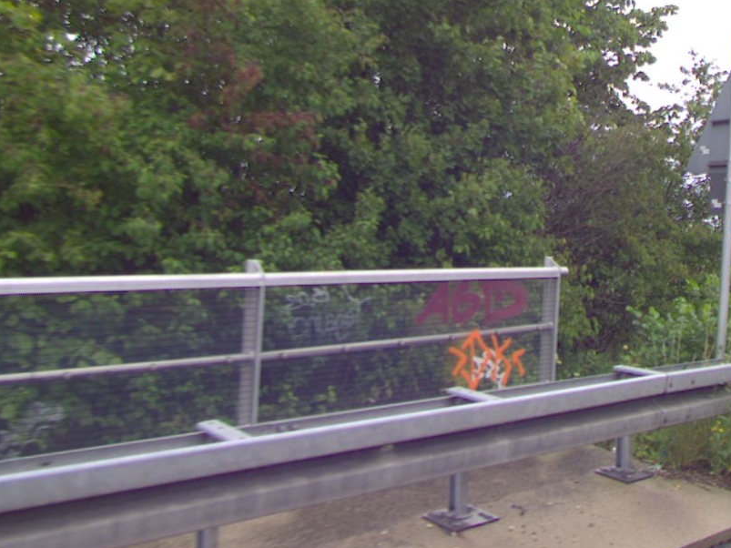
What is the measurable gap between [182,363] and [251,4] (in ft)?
7.44

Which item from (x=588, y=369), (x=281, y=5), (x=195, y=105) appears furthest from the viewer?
(x=588, y=369)

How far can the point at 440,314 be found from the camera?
614 cm

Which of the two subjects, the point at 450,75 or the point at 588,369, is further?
the point at 588,369

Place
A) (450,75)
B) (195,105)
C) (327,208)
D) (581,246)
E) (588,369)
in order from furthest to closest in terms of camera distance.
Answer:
(581,246), (588,369), (450,75), (327,208), (195,105)

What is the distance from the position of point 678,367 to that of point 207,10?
4.78m

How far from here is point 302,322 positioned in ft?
21.3

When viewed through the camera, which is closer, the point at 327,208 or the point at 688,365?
the point at 327,208

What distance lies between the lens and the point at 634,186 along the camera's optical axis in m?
8.98

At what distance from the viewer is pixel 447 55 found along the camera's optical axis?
676 centimetres

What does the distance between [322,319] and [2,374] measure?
6.90ft

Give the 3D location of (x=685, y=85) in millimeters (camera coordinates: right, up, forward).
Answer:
(3632, 2058, 9851)

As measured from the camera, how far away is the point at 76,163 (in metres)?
5.46

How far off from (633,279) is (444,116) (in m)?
2.75

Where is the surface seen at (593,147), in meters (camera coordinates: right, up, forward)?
(2.24, 1.20, 8.66)

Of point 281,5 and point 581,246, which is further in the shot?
point 581,246

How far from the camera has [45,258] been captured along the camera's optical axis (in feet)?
17.6

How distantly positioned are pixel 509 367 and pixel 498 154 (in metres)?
1.87

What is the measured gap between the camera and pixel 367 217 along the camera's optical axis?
7150 mm

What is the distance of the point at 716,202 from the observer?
7.11 meters

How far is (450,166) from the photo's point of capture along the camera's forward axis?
7343 millimetres

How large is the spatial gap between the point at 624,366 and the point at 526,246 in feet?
5.17

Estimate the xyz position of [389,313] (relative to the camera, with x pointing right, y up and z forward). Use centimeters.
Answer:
(18, -27, 659)
